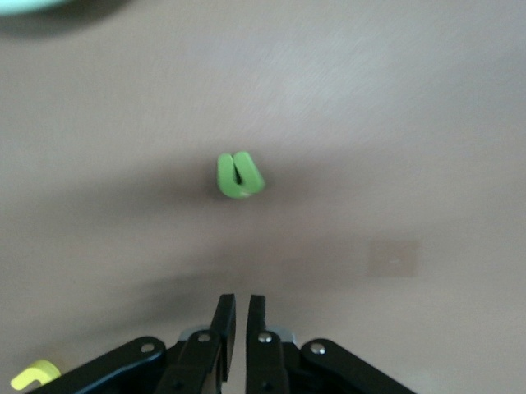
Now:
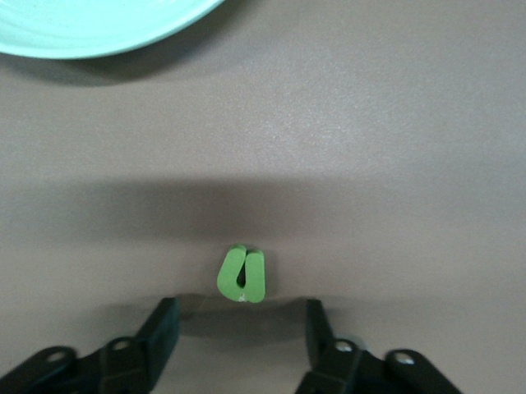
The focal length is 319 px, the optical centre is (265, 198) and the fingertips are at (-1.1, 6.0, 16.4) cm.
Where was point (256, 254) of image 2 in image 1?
[241, 154]
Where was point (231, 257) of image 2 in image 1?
[221, 162]
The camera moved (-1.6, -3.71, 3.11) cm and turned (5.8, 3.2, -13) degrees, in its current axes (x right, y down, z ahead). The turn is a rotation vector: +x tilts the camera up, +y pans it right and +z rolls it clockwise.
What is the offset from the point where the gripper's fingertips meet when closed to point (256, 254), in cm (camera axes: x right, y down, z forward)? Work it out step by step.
In image 1: (241, 154)
Lens distortion: small
Corrected for the turn = (241, 154) rotated by (-5.8, -3.2, 13) degrees = (230, 180)
Parallax in y = 180 − 254 = -74 px
Pixels from centre = 180 − 198 = -18 px
Depth = (focal length × move down − pixels from centre × move ahead) / parallax = (319 × (-3.71) − (-18) × 3.11) / (-74) = (-1183.49 − (-55.98)) / (-74) = -1127.51 / (-74) = 15.2 cm
Right of the camera = (x − centre x) × depth / focal length = (256 − 265) × 15.2 / 319 = -0.4 cm
Down from the camera = (y − centre y) × depth / focal length = (254 − 198) × 15.2 / 319 = 2.7 cm
Offset = (right, down, depth) − fingertips = (-0.4, 2.7, 15.2) − (-1.1, 6.0, 16.4) = (0.7, -3.3, -1.2) cm
Is that point where the fingertips would close? no
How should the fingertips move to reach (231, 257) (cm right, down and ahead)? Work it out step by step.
In image 1: (221, 162)
Lens distortion: small
Corrected for the turn = (221, 162) rotated by (-5.8, -3.2, 13) degrees = (209, 183)
Parallax in y = 183 − 257 = -74 px
Pixels from centre = 183 − 198 = -15 px
Depth = (focal length × move down − pixels from centre × move ahead) / parallax = (319 × (-3.71) − (-15) × 3.11) / (-74) = (-1183.49 − (-46.65)) / (-74) = -1136.84 / (-74) = 15.4 cm
Right of the camera = (x − centre x) × depth / focal length = (231 − 265) × 15.4 / 319 = -1.6 cm
Down from the camera = (y − centre y) × depth / focal length = (257 − 198) × 15.4 / 319 = 2.8 cm
Offset = (right, down, depth) − fingertips = (-1.6, 2.8, 15.4) − (-1.1, 6.0, 16.4) = (-0.5, -3.2, -1.0) cm
Is that point where the fingertips would close? no
